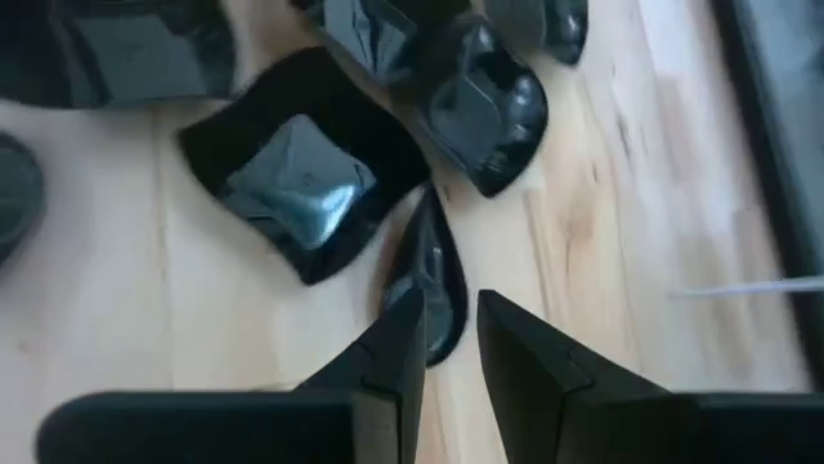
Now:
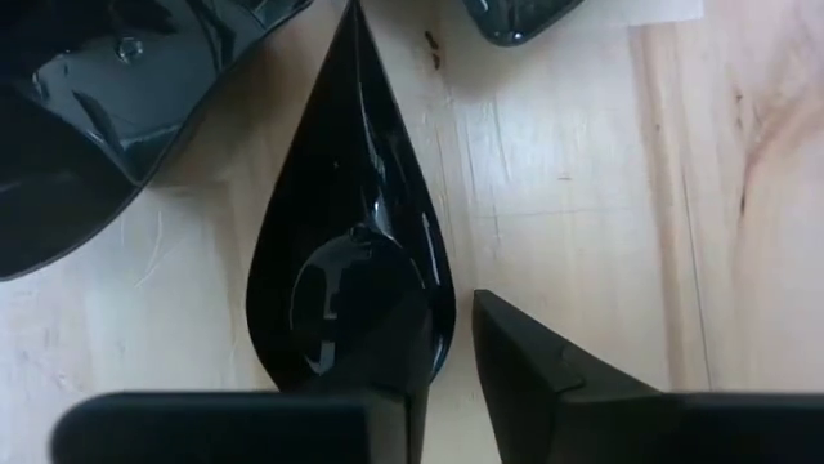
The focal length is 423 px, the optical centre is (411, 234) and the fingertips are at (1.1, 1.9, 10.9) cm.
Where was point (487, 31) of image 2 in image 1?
[481, 192]
